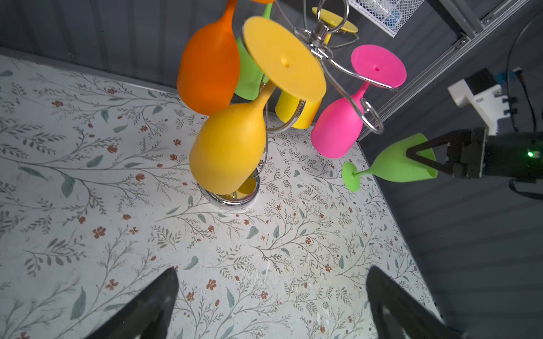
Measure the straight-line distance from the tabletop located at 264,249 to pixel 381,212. 48.2 centimetres
